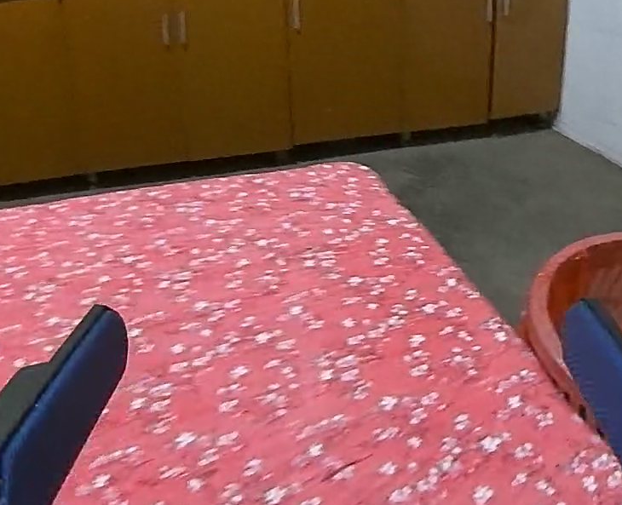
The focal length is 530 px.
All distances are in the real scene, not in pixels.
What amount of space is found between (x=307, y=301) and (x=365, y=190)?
20.7 cm

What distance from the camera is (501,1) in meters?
1.702

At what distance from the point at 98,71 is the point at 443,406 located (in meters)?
1.606

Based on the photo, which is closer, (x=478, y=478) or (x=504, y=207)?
(x=478, y=478)

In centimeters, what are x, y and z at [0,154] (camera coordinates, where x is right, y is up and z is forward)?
(-110.5, 29.6, 160.8)

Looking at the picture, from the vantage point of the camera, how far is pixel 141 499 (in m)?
0.271

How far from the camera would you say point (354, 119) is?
1.850m

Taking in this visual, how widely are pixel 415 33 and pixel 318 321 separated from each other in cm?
158.7

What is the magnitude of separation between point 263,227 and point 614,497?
0.402 metres

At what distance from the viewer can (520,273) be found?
1267 millimetres

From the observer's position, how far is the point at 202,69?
1.633 meters

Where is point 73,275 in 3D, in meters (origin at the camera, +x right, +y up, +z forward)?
(-0.225, -0.029, 0.467)

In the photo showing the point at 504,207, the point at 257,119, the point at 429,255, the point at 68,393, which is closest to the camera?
the point at 68,393

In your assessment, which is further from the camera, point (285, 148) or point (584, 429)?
point (285, 148)

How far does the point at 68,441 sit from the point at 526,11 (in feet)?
6.881

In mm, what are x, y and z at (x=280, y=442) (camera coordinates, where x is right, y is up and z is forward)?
(-20, -118, 309)

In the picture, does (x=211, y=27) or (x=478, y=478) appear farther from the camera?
(x=211, y=27)

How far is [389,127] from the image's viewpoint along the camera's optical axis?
1.897 meters

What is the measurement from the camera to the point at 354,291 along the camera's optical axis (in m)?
0.435

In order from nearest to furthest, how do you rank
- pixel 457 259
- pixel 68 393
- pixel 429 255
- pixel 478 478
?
pixel 68 393 < pixel 478 478 < pixel 429 255 < pixel 457 259

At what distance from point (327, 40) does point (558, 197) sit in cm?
93.7

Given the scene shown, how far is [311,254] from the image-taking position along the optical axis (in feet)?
1.602

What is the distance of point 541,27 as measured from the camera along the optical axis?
1.792m
